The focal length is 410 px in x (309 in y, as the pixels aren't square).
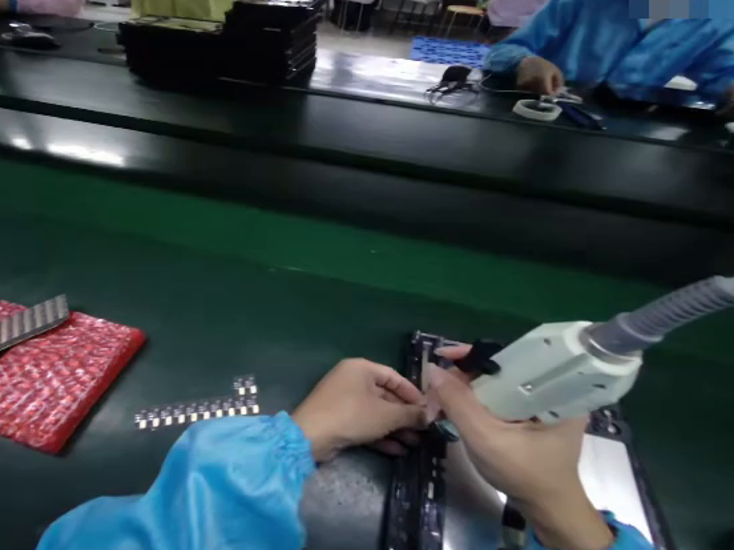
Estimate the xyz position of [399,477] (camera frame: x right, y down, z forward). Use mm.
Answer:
(19, 198, 365)

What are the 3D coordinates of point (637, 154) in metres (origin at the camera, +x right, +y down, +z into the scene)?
(0.630, -0.387, 1.047)

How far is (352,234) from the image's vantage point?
1.851ft

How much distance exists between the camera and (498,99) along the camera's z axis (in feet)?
3.178

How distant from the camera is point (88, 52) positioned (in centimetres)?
82.3

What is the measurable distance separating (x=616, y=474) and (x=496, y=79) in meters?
1.111

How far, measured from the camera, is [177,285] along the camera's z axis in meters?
0.432

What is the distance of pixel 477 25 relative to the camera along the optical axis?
10.149 feet

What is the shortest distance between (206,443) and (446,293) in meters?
0.297

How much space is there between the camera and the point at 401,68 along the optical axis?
1.005 m

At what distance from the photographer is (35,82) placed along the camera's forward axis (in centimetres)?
74.2

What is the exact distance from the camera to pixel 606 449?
0.389 m

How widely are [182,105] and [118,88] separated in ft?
0.543

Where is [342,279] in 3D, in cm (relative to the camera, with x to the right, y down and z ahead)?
(-2.9, 0.4, 46.1)

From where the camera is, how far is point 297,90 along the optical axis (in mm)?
842

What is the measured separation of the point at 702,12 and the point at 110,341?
4.961 ft
